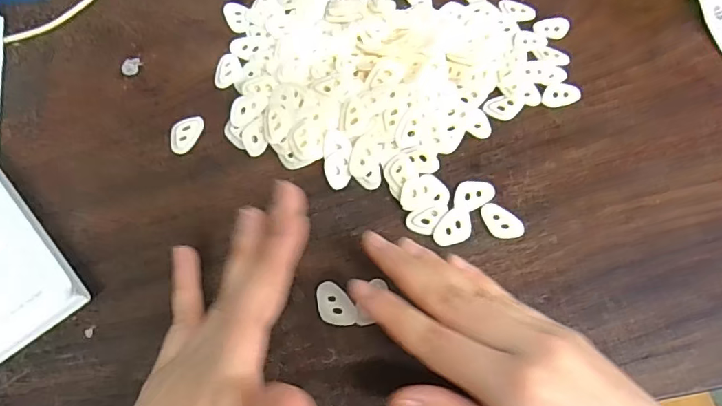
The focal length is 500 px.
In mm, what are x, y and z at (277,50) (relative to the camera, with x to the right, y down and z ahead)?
(-53, -97, 320)

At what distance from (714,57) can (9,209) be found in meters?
0.44

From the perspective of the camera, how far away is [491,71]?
32.2 cm

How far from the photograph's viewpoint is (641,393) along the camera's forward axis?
22.3 centimetres

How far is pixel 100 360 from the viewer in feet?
0.83

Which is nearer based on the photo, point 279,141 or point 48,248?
point 48,248

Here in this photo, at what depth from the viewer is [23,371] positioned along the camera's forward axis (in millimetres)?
248

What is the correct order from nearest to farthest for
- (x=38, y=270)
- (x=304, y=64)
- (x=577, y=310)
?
(x=38, y=270) < (x=577, y=310) < (x=304, y=64)

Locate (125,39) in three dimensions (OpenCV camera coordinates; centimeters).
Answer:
(-15.4, -10.7, 32.7)

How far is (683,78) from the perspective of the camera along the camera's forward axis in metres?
0.34

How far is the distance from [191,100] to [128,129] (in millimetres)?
41

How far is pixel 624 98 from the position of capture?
32.9 cm

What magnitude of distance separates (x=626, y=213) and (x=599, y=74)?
0.10 m

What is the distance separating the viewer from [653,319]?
27.2 cm

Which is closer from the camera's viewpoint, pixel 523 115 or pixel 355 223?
pixel 355 223

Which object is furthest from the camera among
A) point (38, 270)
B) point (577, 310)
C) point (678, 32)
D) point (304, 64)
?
point (678, 32)

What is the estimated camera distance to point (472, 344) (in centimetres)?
21.2

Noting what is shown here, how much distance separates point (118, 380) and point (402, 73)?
0.761 ft

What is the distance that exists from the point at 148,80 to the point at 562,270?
275mm

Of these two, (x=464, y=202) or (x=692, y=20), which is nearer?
(x=464, y=202)

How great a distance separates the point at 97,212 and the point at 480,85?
0.24m

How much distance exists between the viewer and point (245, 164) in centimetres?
29.7

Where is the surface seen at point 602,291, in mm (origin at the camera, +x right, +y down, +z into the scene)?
(133, 49, 277)
